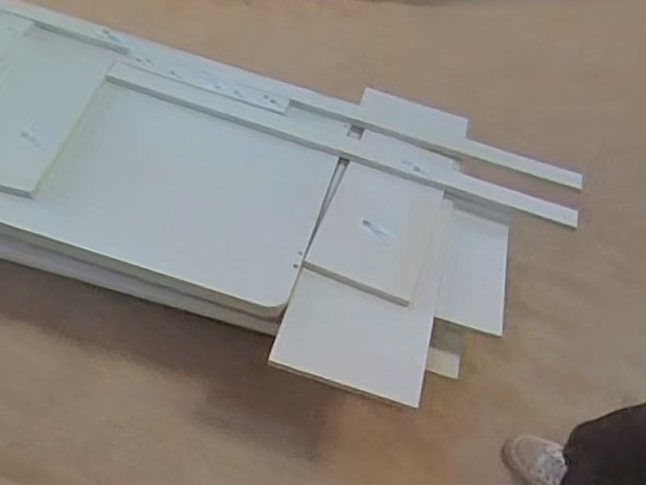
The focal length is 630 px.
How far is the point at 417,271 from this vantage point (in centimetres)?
126.7

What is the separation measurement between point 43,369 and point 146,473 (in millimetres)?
308

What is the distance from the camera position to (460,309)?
122.7 cm

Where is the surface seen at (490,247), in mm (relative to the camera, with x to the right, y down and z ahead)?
(354, 11, 1338)

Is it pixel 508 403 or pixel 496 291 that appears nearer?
pixel 496 291

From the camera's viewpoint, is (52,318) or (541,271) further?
(541,271)

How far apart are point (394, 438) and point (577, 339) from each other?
537 millimetres

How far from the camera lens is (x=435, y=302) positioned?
1212 mm

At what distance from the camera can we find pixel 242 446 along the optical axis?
1.249 metres

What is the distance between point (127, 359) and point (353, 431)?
491 millimetres

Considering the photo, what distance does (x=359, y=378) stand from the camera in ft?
3.569

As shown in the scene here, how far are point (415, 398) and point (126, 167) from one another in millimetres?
774

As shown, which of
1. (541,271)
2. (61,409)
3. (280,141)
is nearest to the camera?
(61,409)

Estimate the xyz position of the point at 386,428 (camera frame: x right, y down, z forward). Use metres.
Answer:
(0.133, 0.387, 1.317)

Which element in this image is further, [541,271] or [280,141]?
[541,271]

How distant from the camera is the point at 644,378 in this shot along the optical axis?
1498 millimetres

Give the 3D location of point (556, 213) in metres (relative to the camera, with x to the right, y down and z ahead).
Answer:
(0.490, -0.061, 1.331)

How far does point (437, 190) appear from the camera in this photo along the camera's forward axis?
4.332 feet

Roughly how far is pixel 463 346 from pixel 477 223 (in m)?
0.286

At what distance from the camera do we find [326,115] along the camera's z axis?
55.84 inches

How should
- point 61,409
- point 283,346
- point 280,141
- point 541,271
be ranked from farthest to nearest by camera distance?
1. point 541,271
2. point 280,141
3. point 61,409
4. point 283,346

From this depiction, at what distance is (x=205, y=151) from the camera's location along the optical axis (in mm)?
1372

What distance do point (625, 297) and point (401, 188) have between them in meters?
0.697
